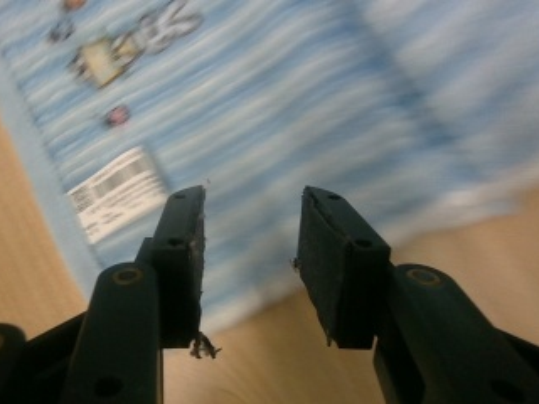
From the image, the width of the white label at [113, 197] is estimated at 2.8 cm.
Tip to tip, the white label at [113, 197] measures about 4.0 cm.
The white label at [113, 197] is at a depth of 16.1 cm.
